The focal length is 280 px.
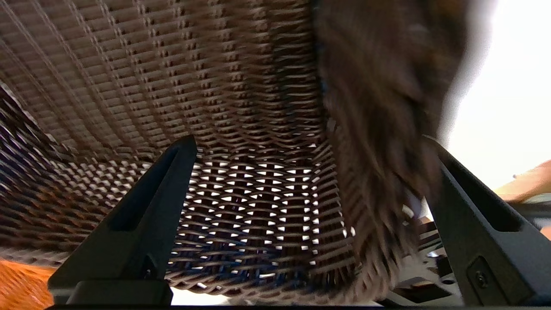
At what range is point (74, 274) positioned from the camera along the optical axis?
0.066m

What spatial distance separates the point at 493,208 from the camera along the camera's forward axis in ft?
0.286

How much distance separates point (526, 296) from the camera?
0.065m

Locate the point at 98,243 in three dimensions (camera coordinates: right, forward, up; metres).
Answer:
(-0.047, 0.074, -0.023)

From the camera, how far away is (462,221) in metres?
0.088

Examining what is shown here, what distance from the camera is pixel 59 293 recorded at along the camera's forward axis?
64 mm

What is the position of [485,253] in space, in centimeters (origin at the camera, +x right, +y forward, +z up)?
(5.9, 7.8, -2.7)

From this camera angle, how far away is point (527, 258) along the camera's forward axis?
2.75 inches

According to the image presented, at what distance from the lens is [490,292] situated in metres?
0.077

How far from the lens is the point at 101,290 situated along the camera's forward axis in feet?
0.206

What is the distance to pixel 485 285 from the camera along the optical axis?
0.078m

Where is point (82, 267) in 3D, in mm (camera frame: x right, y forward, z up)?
(-48, 68, -27)
